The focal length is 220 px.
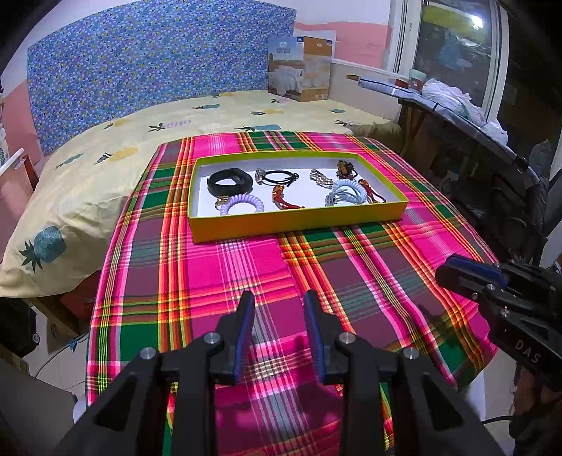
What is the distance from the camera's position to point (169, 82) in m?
0.964

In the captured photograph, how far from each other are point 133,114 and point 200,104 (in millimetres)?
422

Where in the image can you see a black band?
(230, 182)

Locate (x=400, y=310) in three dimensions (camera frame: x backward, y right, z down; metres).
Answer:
(-0.175, 0.117, 0.067)

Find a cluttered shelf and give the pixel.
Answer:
[457,102]

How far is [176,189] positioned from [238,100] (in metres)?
1.218

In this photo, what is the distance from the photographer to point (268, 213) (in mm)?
210

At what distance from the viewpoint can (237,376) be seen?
0.065 meters

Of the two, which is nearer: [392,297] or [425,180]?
[392,297]

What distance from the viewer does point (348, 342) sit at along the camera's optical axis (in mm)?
73

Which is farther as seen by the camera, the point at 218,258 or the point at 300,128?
the point at 300,128

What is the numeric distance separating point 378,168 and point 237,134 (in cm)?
32.3

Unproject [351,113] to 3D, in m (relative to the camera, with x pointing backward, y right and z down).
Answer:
(-1.147, 0.465, -0.812)

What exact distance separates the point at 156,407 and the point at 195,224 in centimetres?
17.3

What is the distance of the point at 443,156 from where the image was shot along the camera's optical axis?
39.54 inches

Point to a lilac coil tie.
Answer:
[242, 205]

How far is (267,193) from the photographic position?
286 mm

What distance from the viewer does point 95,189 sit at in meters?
0.393

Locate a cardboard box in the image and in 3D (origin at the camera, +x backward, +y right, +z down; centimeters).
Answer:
(300, 68), at (-109.4, 15.1, -114.4)

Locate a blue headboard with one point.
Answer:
(151,63)

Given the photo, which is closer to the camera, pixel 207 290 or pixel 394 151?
pixel 207 290

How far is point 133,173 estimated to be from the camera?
45.4cm

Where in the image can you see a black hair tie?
(279,175)
